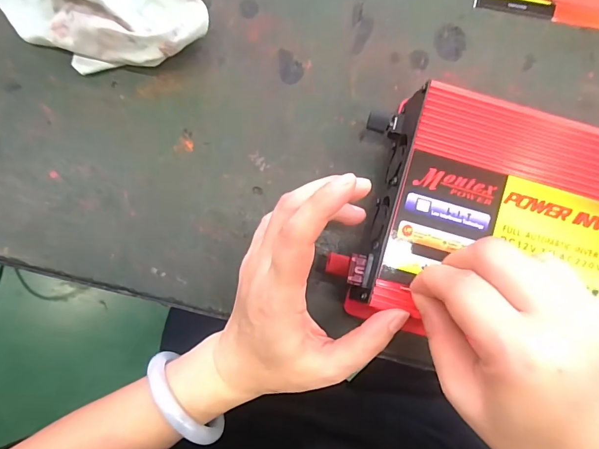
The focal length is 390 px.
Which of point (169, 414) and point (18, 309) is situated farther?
point (18, 309)

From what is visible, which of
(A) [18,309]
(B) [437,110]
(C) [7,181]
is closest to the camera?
(B) [437,110]

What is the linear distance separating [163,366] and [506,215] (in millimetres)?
250

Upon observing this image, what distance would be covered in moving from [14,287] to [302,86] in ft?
3.15

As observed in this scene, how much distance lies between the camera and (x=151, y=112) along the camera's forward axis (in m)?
0.30

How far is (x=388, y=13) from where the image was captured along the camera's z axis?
0.31 metres

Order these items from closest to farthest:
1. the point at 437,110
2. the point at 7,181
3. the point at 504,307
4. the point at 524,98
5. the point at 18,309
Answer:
the point at 504,307, the point at 437,110, the point at 7,181, the point at 524,98, the point at 18,309

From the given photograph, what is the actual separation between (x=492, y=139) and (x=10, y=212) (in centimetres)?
33.6

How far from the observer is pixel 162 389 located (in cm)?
25.6

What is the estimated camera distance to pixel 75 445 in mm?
247

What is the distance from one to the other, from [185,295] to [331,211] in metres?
0.15

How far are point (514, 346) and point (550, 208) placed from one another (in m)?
0.12

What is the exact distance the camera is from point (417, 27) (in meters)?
0.32

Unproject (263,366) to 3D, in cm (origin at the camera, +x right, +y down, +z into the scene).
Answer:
(-2.3, 8.7, 23.6)

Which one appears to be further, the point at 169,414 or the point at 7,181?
the point at 7,181

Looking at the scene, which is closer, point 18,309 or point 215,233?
point 215,233

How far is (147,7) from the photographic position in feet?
0.94

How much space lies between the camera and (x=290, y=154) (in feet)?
1.00

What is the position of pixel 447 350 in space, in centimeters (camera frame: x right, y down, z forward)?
(7.6, 6.6, 20.6)

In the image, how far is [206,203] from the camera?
11.64 inches

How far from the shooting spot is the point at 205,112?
0.30m

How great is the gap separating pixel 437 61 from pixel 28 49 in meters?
0.31

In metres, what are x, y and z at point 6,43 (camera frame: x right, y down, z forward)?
(-0.219, -0.135, 0.286)
